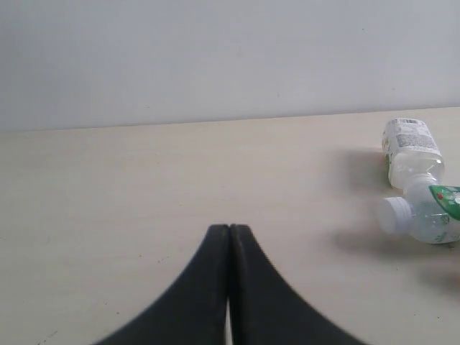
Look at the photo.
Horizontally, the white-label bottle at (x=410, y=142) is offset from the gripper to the right.
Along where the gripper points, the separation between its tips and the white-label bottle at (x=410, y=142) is 361mm.
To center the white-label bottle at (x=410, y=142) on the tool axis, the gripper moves 246mm to the right and 81mm down.
